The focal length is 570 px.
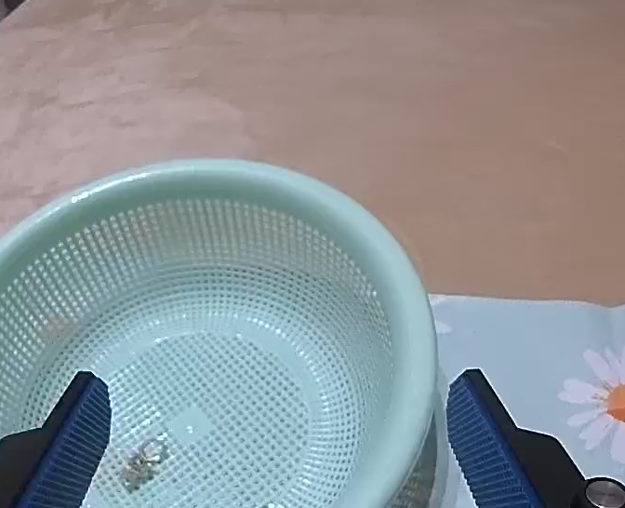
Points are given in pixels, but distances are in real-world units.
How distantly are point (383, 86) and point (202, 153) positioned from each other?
0.161 metres

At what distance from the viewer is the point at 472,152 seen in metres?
0.381

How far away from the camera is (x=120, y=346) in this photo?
287 mm

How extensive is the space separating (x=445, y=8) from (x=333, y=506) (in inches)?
21.74

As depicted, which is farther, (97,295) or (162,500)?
(97,295)

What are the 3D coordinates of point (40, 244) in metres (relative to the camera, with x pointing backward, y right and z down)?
(-0.251, -0.129, -0.004)

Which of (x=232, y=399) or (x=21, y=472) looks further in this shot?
(x=232, y=399)

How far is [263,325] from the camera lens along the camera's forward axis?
292 millimetres

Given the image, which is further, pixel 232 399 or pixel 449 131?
pixel 449 131

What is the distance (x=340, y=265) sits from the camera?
248 mm

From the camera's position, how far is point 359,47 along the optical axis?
0.520 m

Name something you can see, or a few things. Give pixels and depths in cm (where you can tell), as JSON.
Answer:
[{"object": "beige bed", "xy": [413, 79], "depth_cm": 46.4}, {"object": "mint green mesh basket", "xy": [403, 286]}]

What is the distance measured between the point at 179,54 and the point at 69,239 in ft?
1.219

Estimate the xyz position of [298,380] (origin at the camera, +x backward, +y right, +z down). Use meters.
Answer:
(-0.269, -0.006, 0.060)

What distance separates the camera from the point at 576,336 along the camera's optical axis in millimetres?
256

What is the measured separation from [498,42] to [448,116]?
5.81 inches

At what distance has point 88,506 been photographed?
22.7cm

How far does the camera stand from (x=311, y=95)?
462 mm
